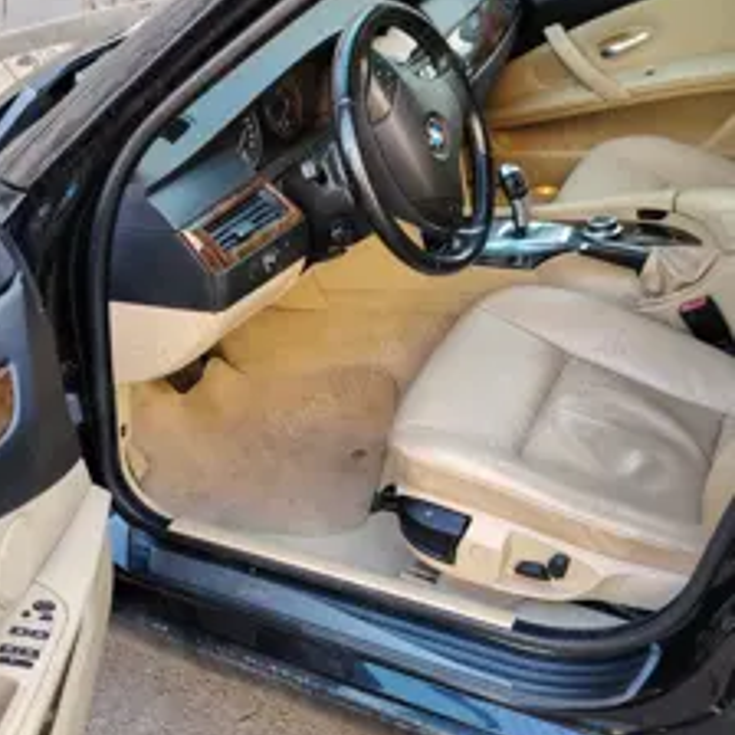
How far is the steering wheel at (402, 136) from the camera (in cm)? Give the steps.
Edges: (372, 6), (460, 272)
Actual span ≈ 39.7 cm
Span in pixels = √((460 − 372)² + (272 − 6)²) = 280 px
Focal length ≈ 910 px
Depth = focal length × actual span / span in pixels = 910 × 39.7 / 280 = 129.0 cm
